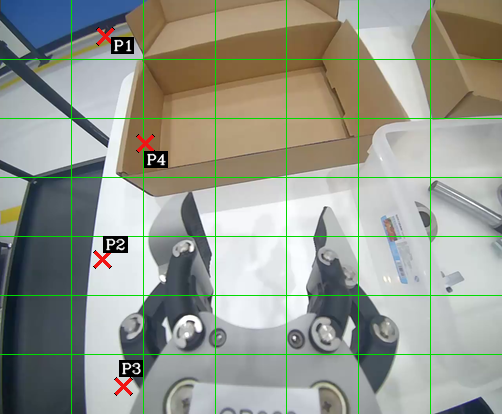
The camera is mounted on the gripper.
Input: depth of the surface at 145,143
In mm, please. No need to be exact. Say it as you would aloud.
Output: Two hundred fifty millimetres.
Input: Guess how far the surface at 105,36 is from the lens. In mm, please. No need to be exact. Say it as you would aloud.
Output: One thousand three hundred eighteen millimetres.
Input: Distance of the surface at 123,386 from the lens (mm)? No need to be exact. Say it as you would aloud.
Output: One hundred ninety-one millimetres.
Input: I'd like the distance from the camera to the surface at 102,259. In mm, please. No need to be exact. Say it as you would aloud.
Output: Two hundred forty-six millimetres.
